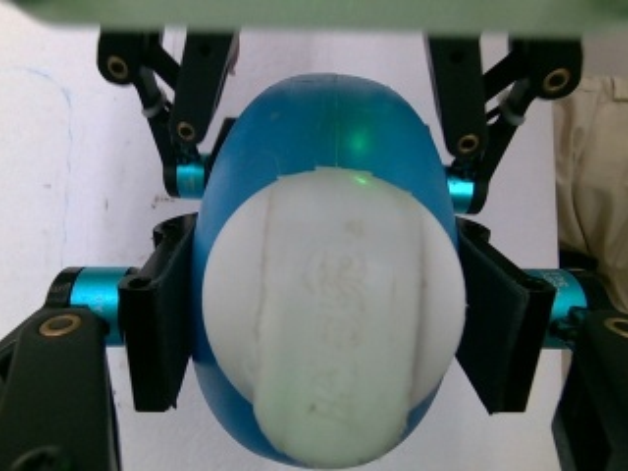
Q: Of the two, the white cap near (330, 334) and the point at (152, 95), which one is farther back?
A: the point at (152, 95)
Q: Of the two, the point at (44, 258) and the blue shoulder near (334, 118), which one is farther back?
A: the point at (44, 258)
Q: Of the two, the point at (28, 156) and the point at (485, 271), which one is farther back?
A: the point at (28, 156)
